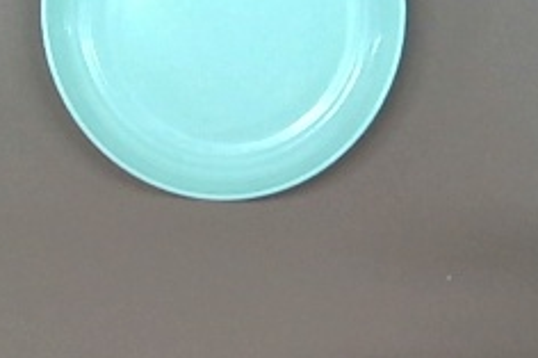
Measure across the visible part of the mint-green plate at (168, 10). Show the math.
Actual span ≈ 19.8 cm
Endpoints: (42, 10), (404, 10)
Apparent span = 404 - 42 = 362 px
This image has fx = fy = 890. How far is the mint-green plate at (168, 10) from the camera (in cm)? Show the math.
Depth = focal length * actual span / apparent span = 890 * 19.8 / 362 = 48.7 cm
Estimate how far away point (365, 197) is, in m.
0.533
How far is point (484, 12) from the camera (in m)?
0.499
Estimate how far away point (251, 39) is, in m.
0.502
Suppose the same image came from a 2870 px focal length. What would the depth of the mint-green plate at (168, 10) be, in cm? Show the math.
Depth = focal length * actual span / apparent span = 2870 * 19.8 / 362 = 157.0 cm
